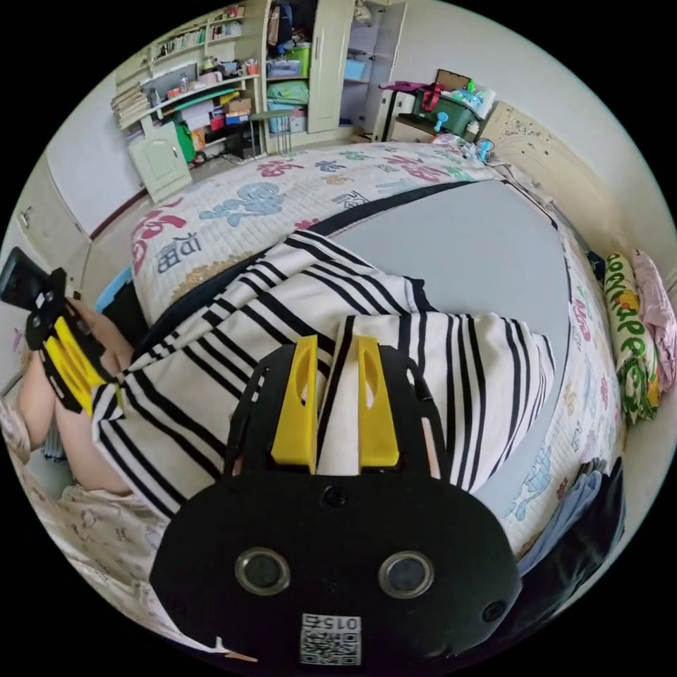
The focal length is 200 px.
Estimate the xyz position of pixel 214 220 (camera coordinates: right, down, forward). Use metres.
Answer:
(-0.361, -0.359, 0.438)

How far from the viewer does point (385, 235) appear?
424 millimetres

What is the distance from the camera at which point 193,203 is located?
45.4 centimetres

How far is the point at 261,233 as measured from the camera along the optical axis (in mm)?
427

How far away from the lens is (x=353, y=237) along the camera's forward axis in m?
0.413

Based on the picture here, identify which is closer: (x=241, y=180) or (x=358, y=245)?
(x=358, y=245)

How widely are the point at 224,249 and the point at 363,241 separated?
33.2 cm

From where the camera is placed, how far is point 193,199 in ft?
1.514

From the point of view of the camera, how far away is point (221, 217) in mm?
445

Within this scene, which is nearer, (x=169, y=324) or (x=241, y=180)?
(x=169, y=324)

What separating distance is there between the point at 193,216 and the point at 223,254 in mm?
246

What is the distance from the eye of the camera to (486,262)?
0.431 m

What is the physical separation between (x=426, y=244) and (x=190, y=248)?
59.8 centimetres

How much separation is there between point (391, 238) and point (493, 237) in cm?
42.7

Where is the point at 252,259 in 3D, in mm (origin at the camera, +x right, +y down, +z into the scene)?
(-188, -186, 385)

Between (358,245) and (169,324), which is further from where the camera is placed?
(358,245)

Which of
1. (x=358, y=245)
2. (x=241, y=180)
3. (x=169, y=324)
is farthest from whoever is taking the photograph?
(x=241, y=180)

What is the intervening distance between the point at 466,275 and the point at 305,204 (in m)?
0.473

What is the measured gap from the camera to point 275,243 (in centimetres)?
41.4

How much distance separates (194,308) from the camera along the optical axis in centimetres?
33.1

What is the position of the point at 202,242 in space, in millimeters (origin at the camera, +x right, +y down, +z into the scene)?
(-354, -267, 402)

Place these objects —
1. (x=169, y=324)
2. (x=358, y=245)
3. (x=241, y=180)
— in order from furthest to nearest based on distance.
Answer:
1. (x=241, y=180)
2. (x=358, y=245)
3. (x=169, y=324)

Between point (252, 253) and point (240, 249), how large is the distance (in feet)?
0.134
